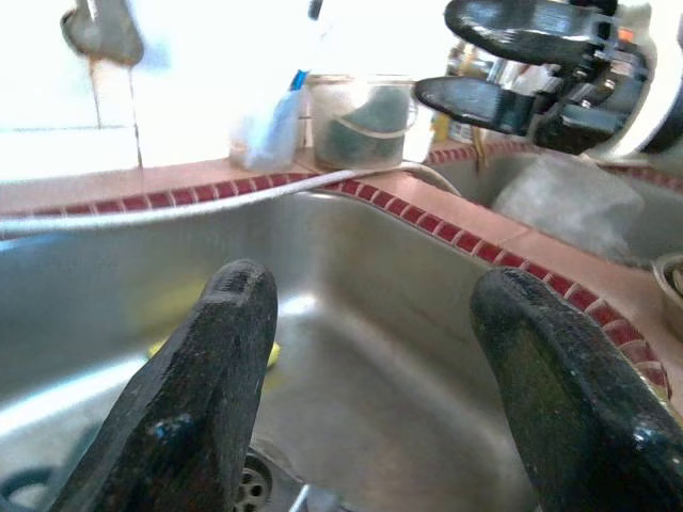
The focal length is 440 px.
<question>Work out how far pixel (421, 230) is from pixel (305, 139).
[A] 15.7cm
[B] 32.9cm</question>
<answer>A</answer>
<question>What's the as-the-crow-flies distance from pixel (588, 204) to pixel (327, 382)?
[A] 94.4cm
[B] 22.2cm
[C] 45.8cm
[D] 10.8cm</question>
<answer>C</answer>
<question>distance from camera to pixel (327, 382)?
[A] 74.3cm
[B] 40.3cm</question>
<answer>B</answer>
